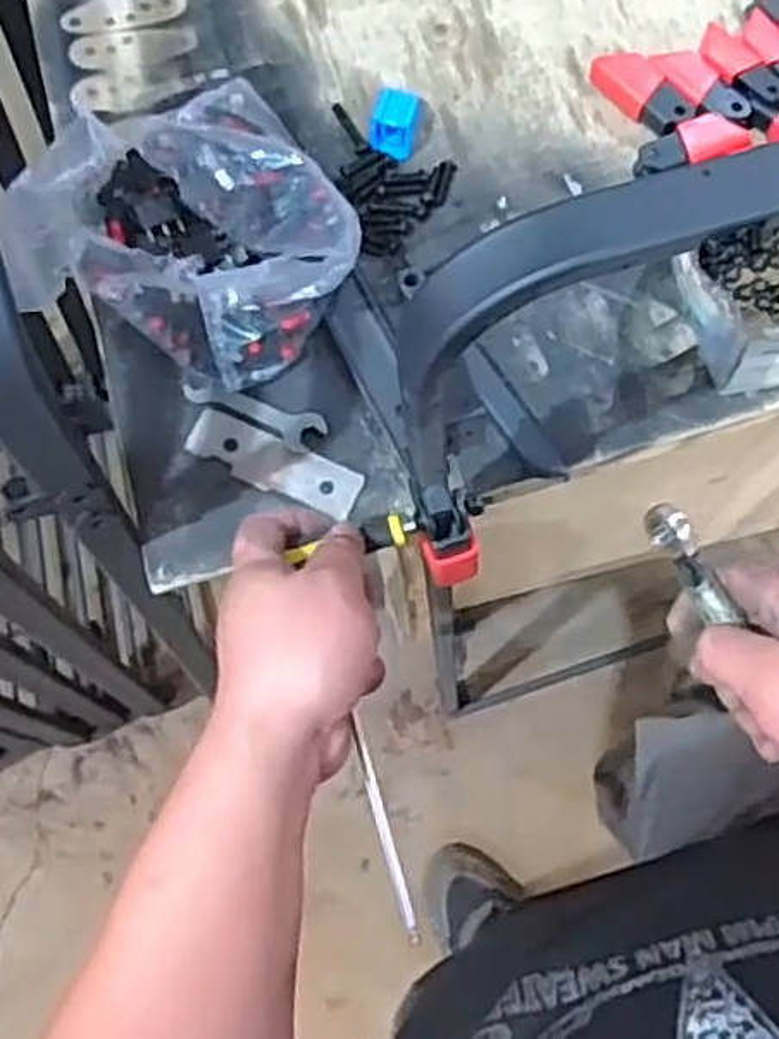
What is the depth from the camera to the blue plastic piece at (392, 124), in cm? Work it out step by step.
Opposite edges: (403, 89), (389, 158)
Physical span across the line of sight ≈ 5.2 cm
Apparent span = √((403 - 389)² + (158 - 89)²) = 70 px
Focal length ≈ 1000 px
Depth = focal length · physical span / apparent span = 1000 · 5.2 / 70 = 74.3 cm
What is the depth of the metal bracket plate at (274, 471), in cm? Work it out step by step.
Opposite edges: (192, 428), (355, 503)
Physical span across the line of sight ≈ 11.8 cm
Apparent span = √((355 - 192)² + (503 - 428)²) = 179 px
Depth = focal length · physical span / apparent span = 1000 · 11.8 / 179 = 65.9 cm
